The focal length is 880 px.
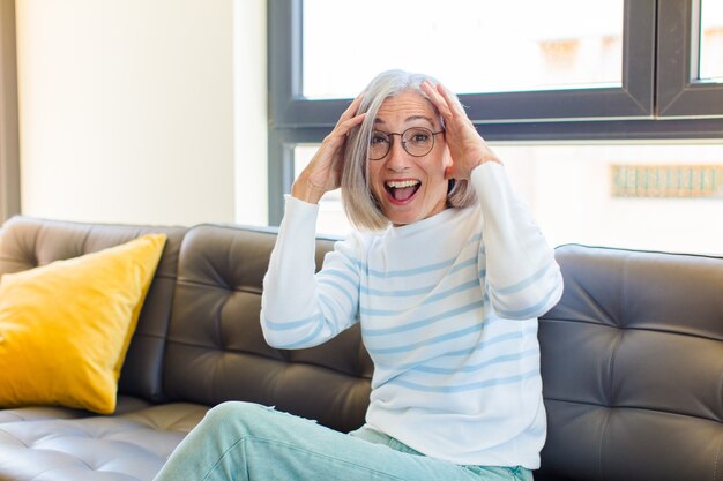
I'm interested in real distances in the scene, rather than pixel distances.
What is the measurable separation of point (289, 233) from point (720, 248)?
1.12 m

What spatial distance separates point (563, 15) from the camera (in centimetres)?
230

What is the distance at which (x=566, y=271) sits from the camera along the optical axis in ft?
6.00

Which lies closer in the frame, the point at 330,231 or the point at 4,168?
the point at 330,231

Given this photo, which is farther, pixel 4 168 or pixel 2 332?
pixel 4 168

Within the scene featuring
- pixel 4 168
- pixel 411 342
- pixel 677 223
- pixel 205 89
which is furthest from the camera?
pixel 4 168

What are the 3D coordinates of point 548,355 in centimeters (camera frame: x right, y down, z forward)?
(38, 24, 180)

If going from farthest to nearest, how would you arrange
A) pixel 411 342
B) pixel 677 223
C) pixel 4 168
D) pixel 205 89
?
pixel 4 168 > pixel 205 89 > pixel 677 223 > pixel 411 342

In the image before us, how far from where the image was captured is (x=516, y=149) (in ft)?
7.91

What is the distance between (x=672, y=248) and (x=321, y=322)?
1.00m

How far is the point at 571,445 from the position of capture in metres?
1.74

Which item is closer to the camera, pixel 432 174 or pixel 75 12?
pixel 432 174

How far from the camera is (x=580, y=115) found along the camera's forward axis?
2.22 m

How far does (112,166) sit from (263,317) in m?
1.55

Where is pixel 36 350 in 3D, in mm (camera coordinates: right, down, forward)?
(-840, 284, 2262)

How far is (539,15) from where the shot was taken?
234cm

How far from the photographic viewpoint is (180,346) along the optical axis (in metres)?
2.37

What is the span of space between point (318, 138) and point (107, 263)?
0.76 m

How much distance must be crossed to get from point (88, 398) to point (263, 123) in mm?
1065

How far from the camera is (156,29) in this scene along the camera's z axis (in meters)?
2.88

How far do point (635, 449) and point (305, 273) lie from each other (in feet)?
2.35

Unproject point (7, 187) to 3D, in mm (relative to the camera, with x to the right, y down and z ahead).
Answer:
(-1355, -203, 3350)

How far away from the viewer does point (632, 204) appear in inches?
88.9
